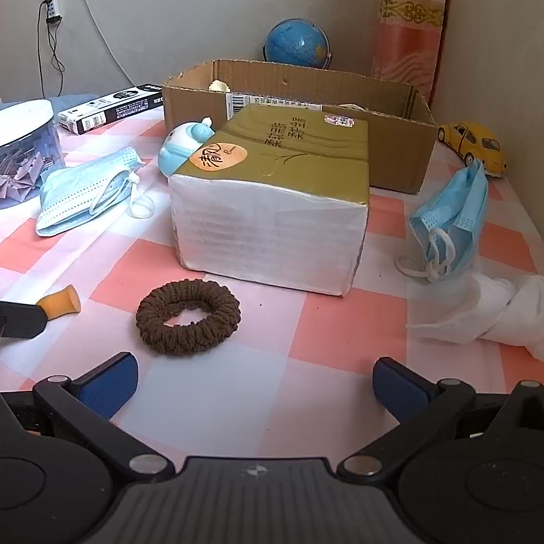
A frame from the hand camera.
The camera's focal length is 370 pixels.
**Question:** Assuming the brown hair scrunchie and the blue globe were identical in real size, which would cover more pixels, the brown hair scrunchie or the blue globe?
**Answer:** the brown hair scrunchie

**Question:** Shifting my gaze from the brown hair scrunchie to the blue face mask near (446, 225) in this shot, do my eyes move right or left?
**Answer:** right

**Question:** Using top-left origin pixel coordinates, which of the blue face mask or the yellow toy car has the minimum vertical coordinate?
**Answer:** the yellow toy car

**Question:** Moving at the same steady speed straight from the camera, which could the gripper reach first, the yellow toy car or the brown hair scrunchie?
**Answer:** the brown hair scrunchie

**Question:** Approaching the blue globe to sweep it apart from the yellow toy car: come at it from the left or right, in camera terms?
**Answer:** right

